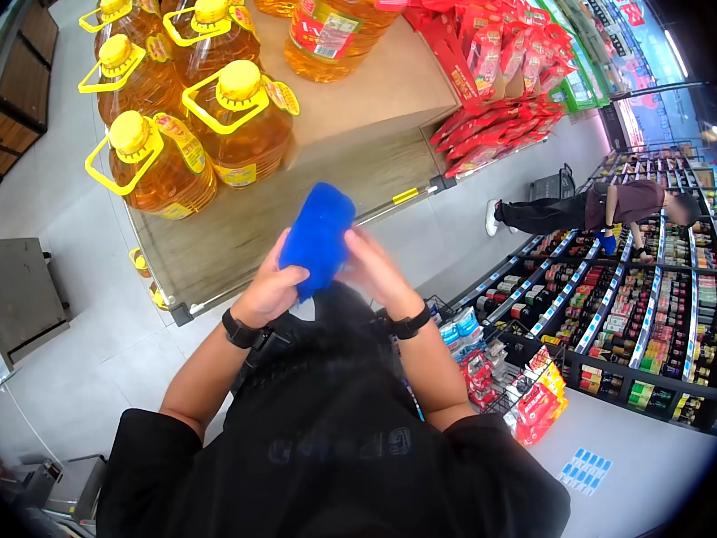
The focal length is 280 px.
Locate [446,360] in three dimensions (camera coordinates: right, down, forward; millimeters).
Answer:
(139, 144, 401)

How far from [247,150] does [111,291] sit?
1.455 meters

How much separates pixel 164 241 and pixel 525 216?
1937 millimetres

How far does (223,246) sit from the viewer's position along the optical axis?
547 mm

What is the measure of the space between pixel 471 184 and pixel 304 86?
1795 millimetres

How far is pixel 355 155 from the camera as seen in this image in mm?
638

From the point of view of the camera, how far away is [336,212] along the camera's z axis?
1.141 ft

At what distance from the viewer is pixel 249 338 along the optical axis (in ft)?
1.179

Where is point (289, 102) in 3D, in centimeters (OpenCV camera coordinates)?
(-10.5, -25.5, 35.5)

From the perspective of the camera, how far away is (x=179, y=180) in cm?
30.0

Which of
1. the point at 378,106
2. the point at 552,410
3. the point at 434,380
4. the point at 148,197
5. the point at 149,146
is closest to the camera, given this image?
the point at 149,146

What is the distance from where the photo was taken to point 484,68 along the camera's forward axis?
17.94 inches

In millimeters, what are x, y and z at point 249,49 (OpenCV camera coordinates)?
(-172, -348, 307)

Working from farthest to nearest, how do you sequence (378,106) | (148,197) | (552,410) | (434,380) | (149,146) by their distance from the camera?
(552,410) > (378,106) > (434,380) > (148,197) > (149,146)

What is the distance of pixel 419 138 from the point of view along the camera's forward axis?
2.364 ft

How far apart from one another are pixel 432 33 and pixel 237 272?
741mm

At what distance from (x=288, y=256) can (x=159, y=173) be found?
216 millimetres

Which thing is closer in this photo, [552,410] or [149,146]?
[149,146]

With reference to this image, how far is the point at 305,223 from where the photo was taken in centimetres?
33.2

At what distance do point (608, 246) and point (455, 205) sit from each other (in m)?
1.154

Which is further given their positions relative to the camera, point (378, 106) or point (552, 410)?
point (552, 410)

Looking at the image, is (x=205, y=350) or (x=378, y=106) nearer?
(x=205, y=350)

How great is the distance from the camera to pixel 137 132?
0.195 meters
